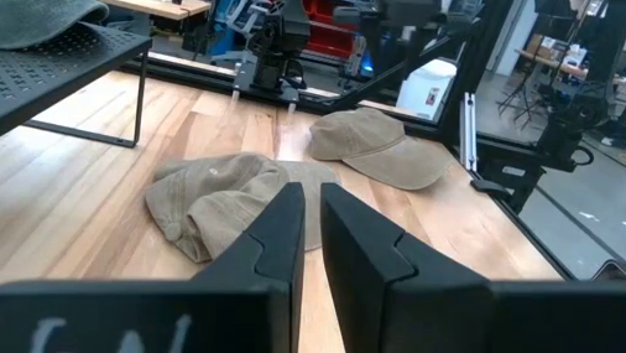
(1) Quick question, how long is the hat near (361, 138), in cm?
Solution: I make the hat near (361, 138) about 19.8 centimetres.
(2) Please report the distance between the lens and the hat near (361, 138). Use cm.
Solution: Roughly 58.3 centimetres from the viewpoint.
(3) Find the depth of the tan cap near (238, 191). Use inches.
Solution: Around 14.4 inches.
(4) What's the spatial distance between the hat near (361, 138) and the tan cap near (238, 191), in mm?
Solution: About 273 millimetres.
